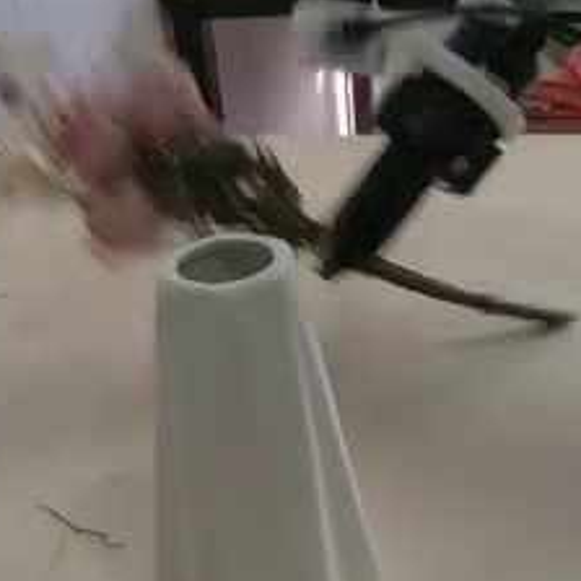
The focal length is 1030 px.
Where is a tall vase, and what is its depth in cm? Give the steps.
Pixel: (250, 457)
Edges: (156, 480), (340, 434)
Span in pixels = sqrt((340 - 156)^2 + (480 - 434)^2) = 190 px
Physical span ≈ 5.8 cm
Depth = focal length * physical span / span in pixels = 1030 * 5.8 / 190 = 31.4 cm
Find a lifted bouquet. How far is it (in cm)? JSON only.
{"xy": [156, 146], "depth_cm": 40.5}
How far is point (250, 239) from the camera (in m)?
0.300
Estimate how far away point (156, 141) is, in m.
0.404
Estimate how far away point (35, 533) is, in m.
0.420
